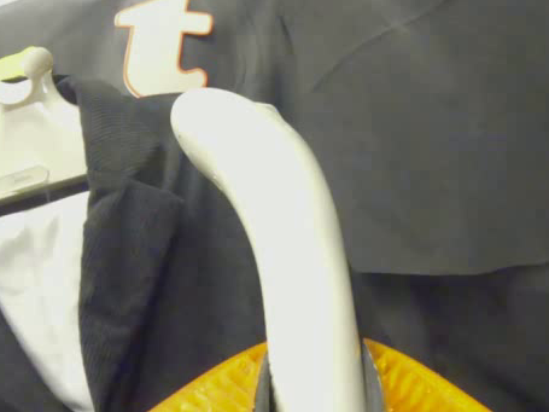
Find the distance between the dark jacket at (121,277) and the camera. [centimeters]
Roughly 22.5 centimeters.
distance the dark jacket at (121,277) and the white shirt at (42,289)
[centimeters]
Roughly 6.9 centimeters.
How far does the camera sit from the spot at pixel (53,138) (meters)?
Roughly 0.261 meters.
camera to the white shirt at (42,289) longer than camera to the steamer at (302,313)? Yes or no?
Yes.
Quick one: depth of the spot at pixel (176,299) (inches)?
Roughly 9.5 inches.
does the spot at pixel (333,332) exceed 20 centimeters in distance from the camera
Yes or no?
No.
